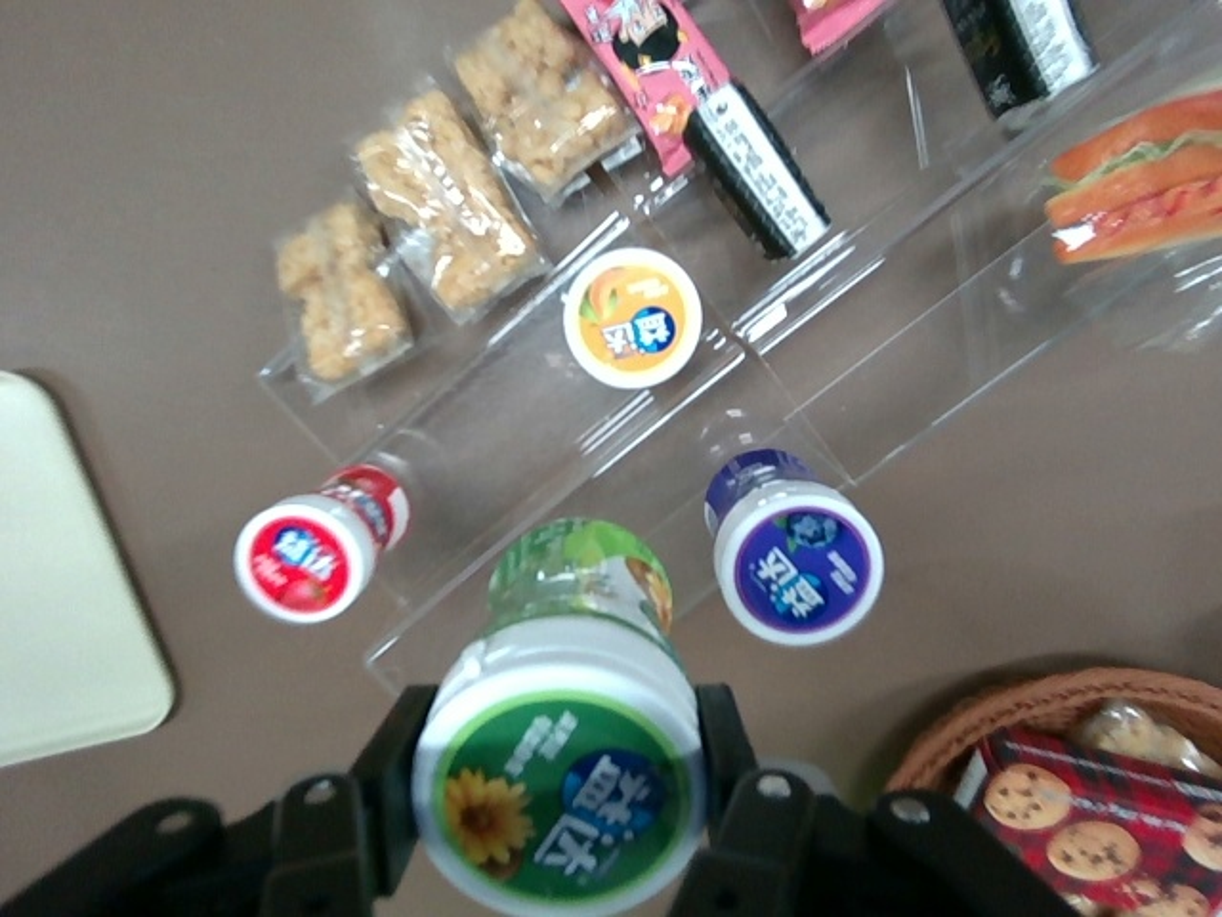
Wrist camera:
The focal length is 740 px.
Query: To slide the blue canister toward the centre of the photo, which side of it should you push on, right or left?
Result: Right
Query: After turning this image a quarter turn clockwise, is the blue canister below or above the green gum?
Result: Below
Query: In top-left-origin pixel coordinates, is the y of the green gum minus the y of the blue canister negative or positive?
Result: Positive
